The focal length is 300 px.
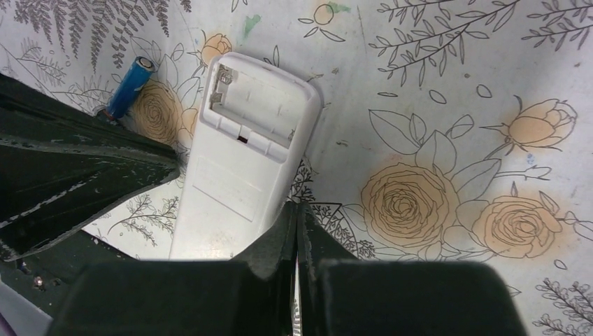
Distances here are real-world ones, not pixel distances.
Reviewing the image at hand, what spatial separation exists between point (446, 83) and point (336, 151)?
52 millimetres

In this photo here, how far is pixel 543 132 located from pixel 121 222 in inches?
9.81

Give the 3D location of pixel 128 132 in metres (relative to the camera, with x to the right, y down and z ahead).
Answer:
(-0.088, -0.020, 0.154)

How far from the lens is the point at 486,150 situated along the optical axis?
11.4 centimetres

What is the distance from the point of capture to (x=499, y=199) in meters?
0.116

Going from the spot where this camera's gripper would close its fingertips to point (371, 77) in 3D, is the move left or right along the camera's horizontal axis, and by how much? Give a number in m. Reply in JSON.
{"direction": "right", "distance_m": 0.030}

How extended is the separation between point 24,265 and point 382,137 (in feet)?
1.180

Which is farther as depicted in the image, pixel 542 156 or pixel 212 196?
pixel 212 196

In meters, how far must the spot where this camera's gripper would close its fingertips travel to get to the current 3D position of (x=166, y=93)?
0.100

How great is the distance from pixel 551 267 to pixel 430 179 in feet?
0.180

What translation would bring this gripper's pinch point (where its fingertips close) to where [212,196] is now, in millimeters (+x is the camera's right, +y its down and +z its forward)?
(-43, -6, 2)

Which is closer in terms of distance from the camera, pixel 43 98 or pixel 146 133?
pixel 43 98

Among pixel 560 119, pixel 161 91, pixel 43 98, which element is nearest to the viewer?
pixel 560 119

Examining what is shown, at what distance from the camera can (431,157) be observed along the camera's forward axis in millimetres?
122

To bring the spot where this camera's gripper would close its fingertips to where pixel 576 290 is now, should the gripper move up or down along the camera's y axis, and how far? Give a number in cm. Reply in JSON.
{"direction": "down", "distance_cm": 2.7}

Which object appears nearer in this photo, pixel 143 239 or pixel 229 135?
pixel 229 135

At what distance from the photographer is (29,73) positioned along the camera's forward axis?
218mm

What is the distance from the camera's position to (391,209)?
5.31 inches

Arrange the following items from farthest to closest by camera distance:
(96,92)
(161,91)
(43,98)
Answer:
(96,92), (161,91), (43,98)

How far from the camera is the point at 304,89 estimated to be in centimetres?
13.1

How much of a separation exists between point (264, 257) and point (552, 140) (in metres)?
0.107

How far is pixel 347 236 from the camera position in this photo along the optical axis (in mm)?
147

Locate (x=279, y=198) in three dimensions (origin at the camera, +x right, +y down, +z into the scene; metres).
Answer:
(-0.009, 0.012, 0.138)

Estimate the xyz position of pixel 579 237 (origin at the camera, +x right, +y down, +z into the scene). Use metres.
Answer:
(0.102, 0.024, 0.109)

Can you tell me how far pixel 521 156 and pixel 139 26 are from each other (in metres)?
0.194

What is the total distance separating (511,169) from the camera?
0.112 m

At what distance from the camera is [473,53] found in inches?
4.24
